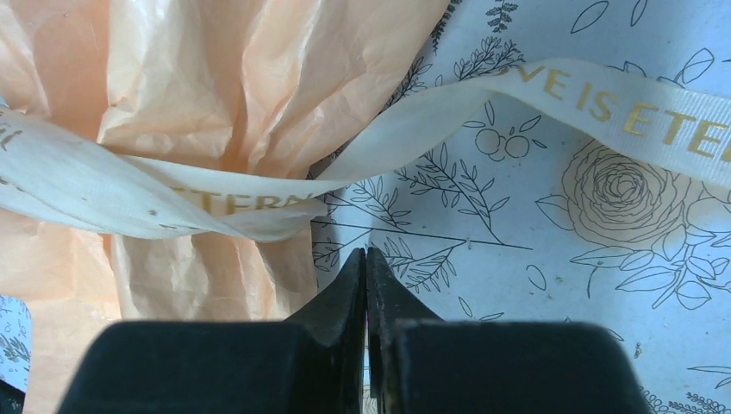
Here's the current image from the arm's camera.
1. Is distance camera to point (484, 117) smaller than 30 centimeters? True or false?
true
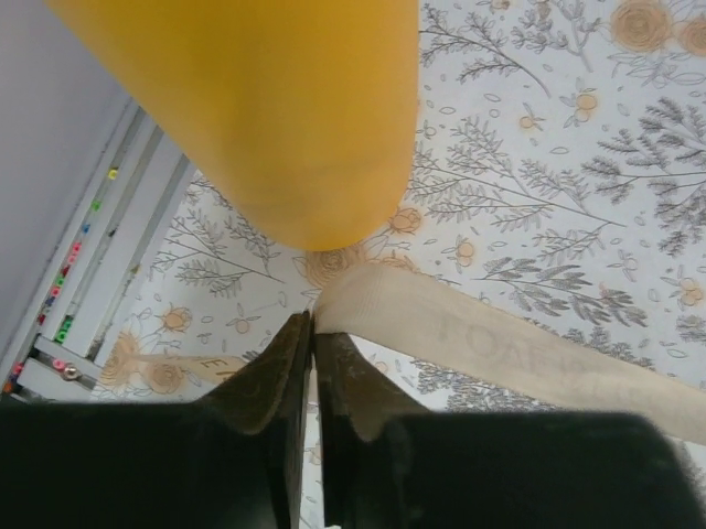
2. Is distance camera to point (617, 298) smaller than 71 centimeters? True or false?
true
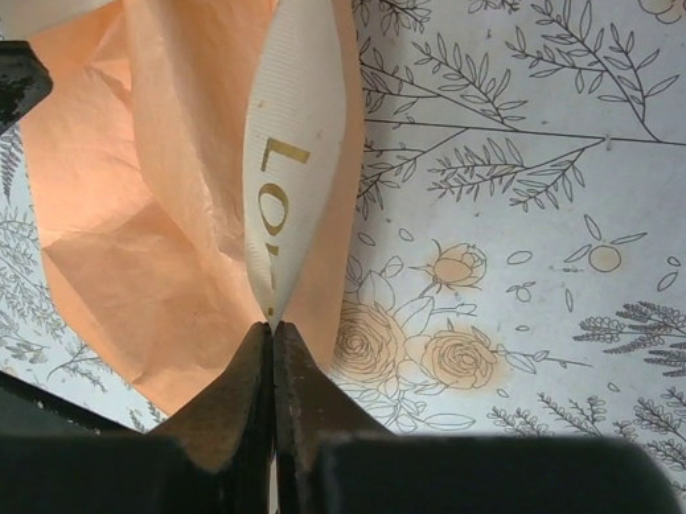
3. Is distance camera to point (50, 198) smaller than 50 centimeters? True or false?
true
